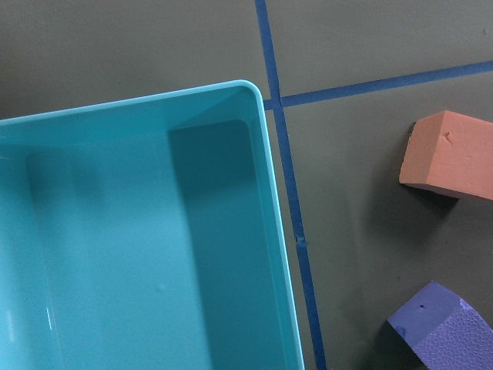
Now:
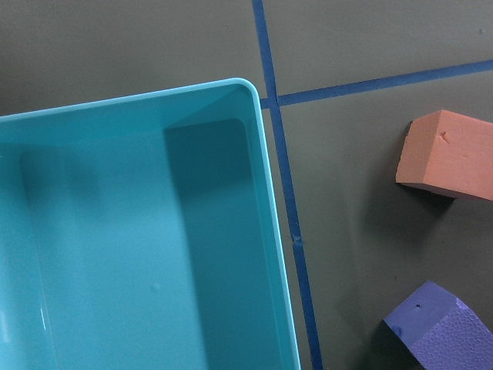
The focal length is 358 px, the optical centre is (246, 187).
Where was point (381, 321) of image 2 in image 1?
[385, 322]
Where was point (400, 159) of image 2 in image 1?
[403, 160]
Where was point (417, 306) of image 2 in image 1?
[421, 306]
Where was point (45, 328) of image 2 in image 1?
[51, 328]
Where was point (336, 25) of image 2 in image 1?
[339, 26]
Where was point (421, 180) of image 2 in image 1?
[425, 181]
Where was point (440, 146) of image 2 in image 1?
[443, 146]
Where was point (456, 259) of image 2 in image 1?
[460, 259]
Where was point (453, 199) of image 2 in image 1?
[457, 199]
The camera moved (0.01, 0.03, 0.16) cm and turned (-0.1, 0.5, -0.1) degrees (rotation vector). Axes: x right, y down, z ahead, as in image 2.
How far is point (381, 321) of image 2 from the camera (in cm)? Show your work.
Same point in image 1: (385, 322)
Lens distortion: small
Corrected for the turn = (385, 322) rotated by (0.1, -0.5, 0.1) degrees = (381, 321)
Disparity in x = 381 - 381 = 0 px, too small to triangulate
Depth: about 34.7 cm
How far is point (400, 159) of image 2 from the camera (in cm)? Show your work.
Same point in image 1: (403, 160)
Lens distortion: small
Corrected for the turn = (403, 160) rotated by (0.1, -0.5, 0.1) degrees = (399, 160)
Disparity in x = 399 - 400 = -1 px, too small to triangulate
Depth: about 34.0 cm
